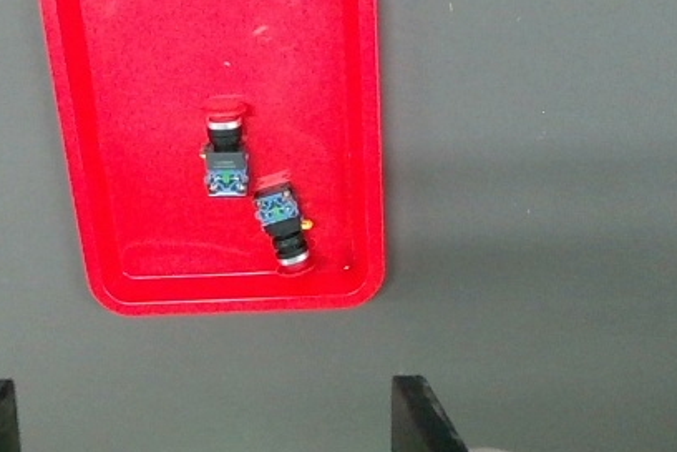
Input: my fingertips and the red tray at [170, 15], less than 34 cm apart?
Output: Nope.
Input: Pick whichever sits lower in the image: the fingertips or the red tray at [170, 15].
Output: The fingertips.
